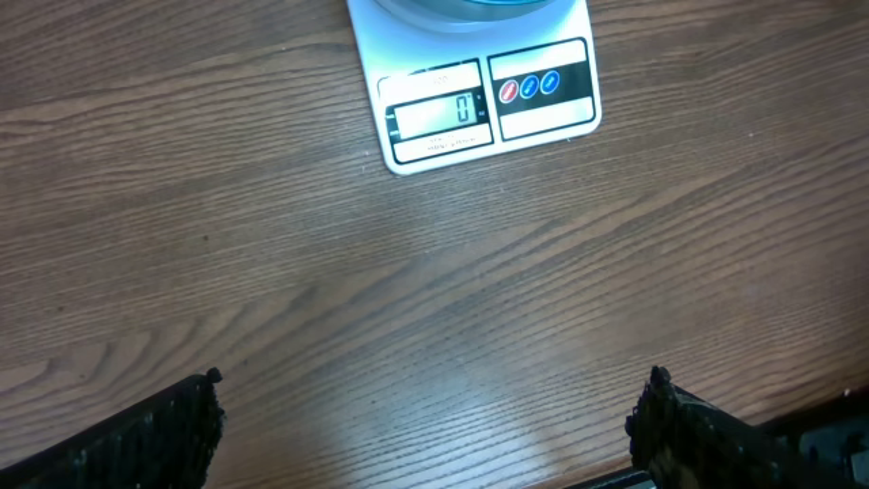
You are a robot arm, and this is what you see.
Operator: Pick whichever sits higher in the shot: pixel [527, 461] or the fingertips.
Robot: the fingertips
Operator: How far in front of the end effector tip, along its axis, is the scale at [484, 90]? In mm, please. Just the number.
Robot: 235
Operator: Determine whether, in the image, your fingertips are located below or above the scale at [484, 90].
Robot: below
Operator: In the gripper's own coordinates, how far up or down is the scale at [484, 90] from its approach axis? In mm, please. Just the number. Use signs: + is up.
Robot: 36
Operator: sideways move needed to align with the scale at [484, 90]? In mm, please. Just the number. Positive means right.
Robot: 32
